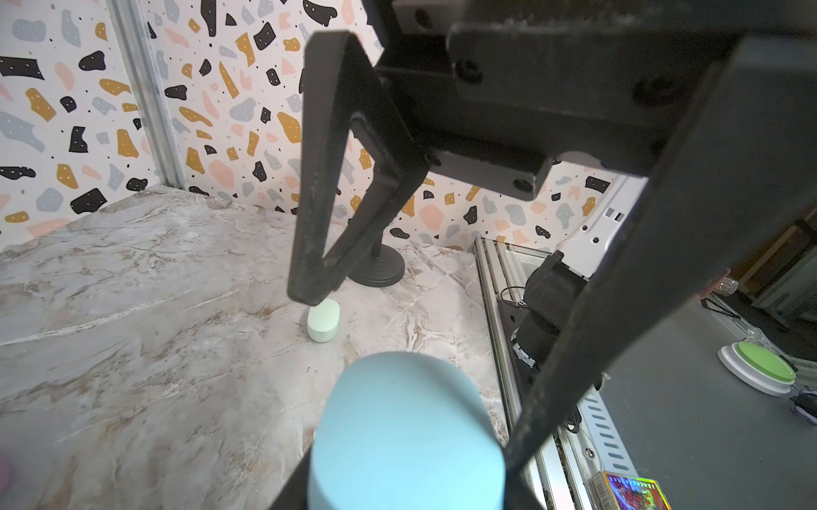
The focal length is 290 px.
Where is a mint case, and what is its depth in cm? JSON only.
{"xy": [324, 320], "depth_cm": 37.6}
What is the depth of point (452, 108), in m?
0.102
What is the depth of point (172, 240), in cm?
48.4
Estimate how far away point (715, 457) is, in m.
0.353
